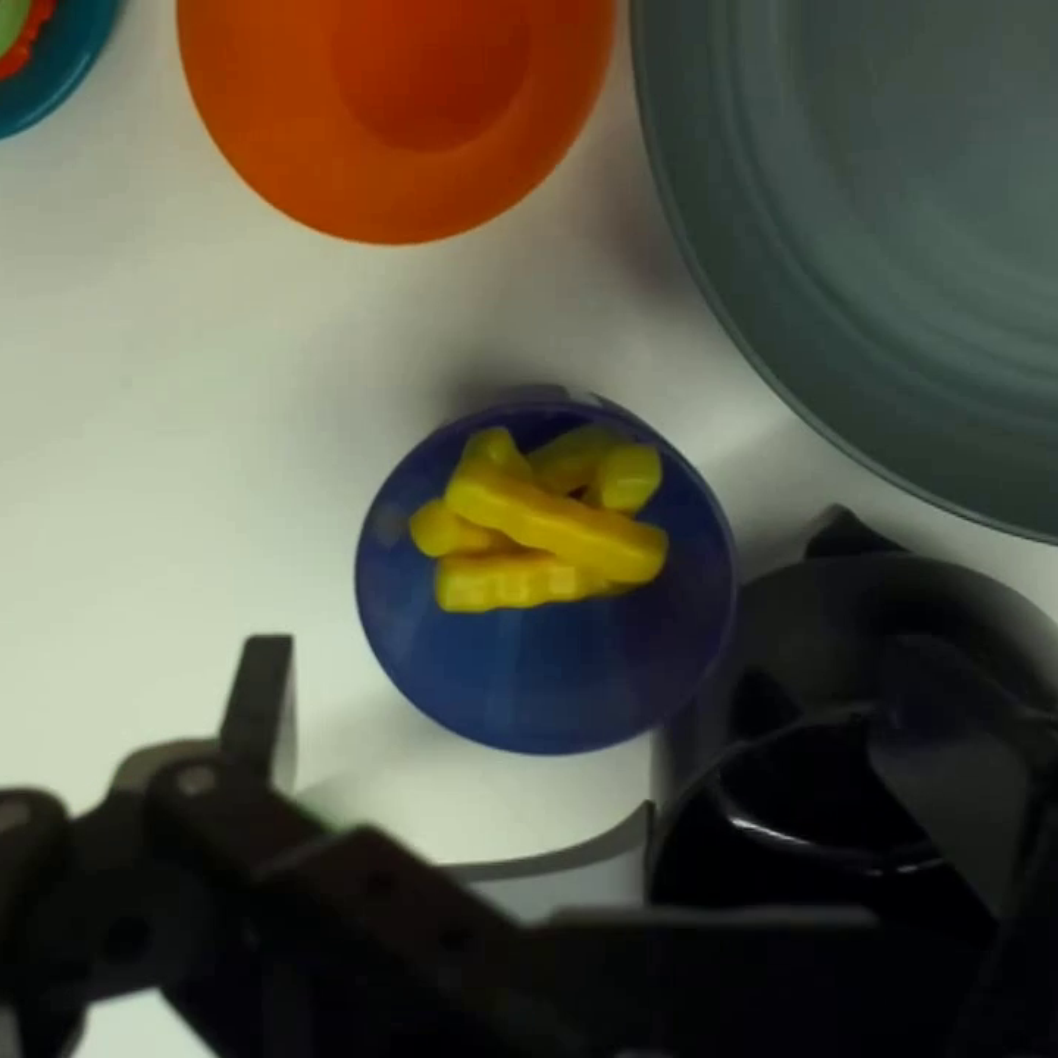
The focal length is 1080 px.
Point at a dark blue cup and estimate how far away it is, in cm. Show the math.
Location: (537, 676)
Edge pixels: (418, 709), (677, 450)
Apparent size = sqrt((677 - 418)^2 + (709 - 450)^2) = 366 px
Actual size ≈ 8.3 cm
Depth = focal length * actual size / apparent size = 1080 * 8.3 / 366 = 24.5 cm
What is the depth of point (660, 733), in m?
0.28
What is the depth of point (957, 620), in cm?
24.9
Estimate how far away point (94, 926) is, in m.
0.11
